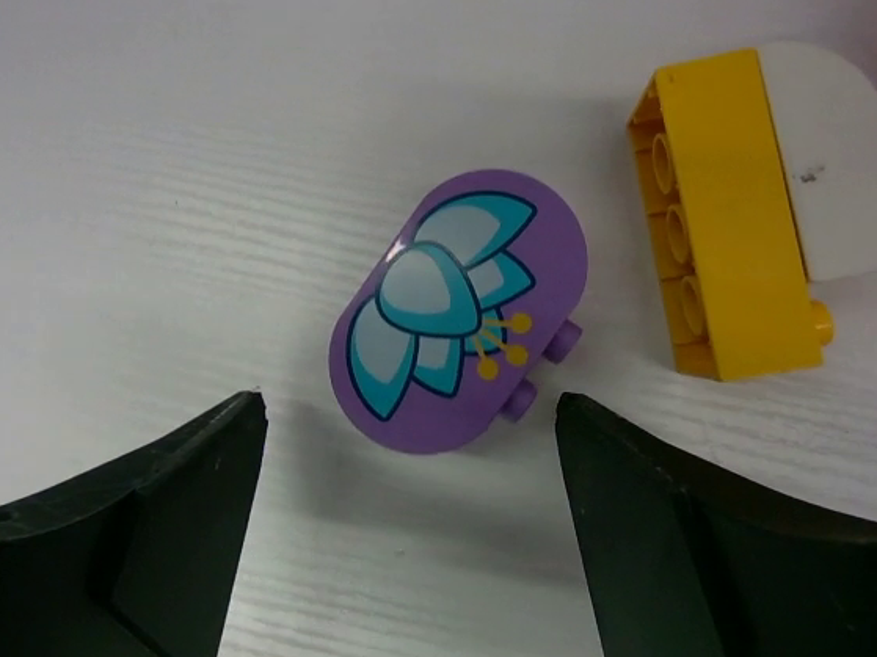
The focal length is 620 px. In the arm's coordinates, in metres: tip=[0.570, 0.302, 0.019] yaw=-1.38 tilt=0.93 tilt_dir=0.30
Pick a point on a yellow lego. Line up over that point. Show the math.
Yellow lego: at (745, 319)
Where the gripper would land: (407, 407)
Error right in the image ≈ 0.069 m
Error up in the image ≈ 0.018 m
Image right, in the arm's axes = (cos(yaw), sin(yaw)) = (cos(-1.38), sin(-1.38)) = (0.190, -0.982)
Image up, in the arm's axes = (-sin(yaw), cos(yaw)) = (0.982, 0.190)
Move = error right × image right + error up × image up = 0.069 × (0.190, -0.982) + 0.018 × (0.982, 0.190) = (0.031, -0.064) m
New position = tip + move = (0.570, 0.302) + (0.031, -0.064) = (0.601, 0.238) m
Distance to move = √(0.031² + (-0.064)²) = 0.071 m
Lined up before the move (within 0.02 m)? 0.071 ≥ 0.02, so no
